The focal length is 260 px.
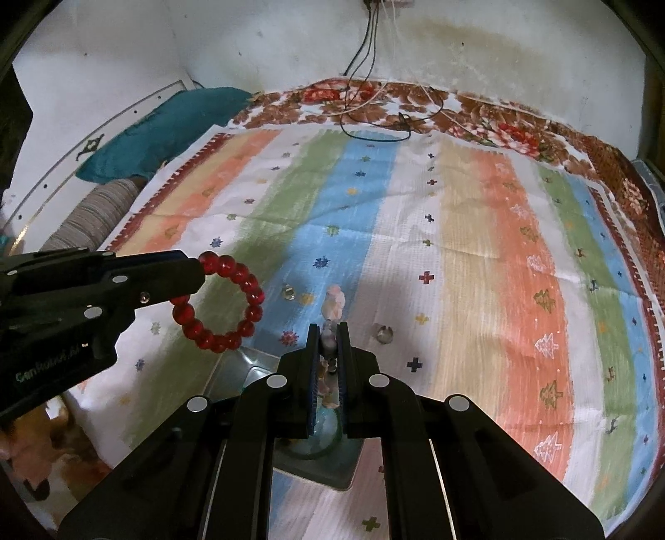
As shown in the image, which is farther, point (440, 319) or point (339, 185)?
point (339, 185)

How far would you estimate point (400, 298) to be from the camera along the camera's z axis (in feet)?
0.982

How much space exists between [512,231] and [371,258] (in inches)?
9.95

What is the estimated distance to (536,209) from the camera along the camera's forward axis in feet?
1.258

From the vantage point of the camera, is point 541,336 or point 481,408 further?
point 541,336

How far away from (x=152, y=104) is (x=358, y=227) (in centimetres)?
110.1

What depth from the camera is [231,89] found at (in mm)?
773

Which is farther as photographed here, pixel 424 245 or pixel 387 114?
pixel 387 114

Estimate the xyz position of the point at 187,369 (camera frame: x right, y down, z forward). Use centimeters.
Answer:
(-17.3, 11.8, 25.6)

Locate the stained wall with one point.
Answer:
(291,42)

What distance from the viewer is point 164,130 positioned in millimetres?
607

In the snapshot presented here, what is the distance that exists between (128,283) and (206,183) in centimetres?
54.6

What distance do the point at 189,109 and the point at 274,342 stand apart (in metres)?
0.885

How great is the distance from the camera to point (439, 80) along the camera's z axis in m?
0.650

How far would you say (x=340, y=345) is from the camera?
10.2 cm

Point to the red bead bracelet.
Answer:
[227,303]

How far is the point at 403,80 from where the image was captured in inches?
27.58

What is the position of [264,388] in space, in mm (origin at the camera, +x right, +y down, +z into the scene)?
(-22, 38, 74)

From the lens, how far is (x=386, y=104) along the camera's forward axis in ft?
2.274
